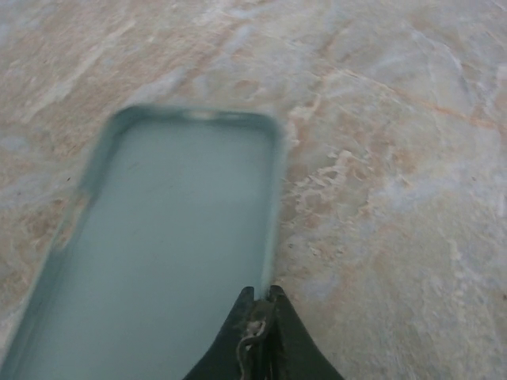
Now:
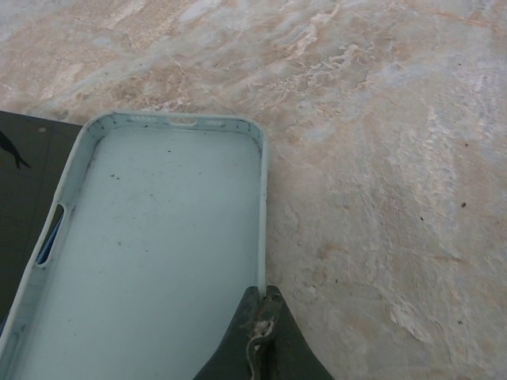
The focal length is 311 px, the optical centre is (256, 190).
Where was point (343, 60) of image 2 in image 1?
[336, 173]
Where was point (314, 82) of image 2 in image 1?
[303, 207]
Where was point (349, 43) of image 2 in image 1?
[340, 148]
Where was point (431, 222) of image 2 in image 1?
out of view
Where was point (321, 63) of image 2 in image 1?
[309, 178]
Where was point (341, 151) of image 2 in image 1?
[352, 314]
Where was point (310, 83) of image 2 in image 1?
[298, 208]
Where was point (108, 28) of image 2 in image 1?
[21, 123]
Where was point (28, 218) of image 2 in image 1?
out of view
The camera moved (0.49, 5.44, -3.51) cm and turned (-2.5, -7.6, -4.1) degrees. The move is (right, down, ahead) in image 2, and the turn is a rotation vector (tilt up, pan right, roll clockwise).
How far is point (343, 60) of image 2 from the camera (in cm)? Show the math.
Same point in image 1: (336, 173)
Lens distortion: small
With the camera's turn undone = (336, 173) rotated by (2.5, 7.6, 4.1) degrees = (384, 166)
Shift in y = 166 - 60 = 106 px
Pixels from centre = 166 - 190 = -24 px
Depth = (focal length * move down - pixels from centre * move ahead) / shift = (311 * 5.44 - (-24) * (-3.51)) / 106 = (1691.84 - 84.24) / 106 = 1607.6 / 106 = 15.2 cm
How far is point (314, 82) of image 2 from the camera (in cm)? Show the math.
Same point in image 1: (303, 207)
Lens distortion: small
With the camera's turn undone = (303, 207) rotated by (2.5, 7.6, 4.1) degrees = (345, 199)
Shift in y = 199 - 82 = 117 px
Pixels from centre = 199 - 190 = 9 px
Depth = (focal length * move down - pixels from centre * move ahead) / shift = (311 * 5.44 - 9 * (-3.51)) / 117 = (1691.84 - (-31.59)) / 117 = 1723.43 / 117 = 14.7 cm
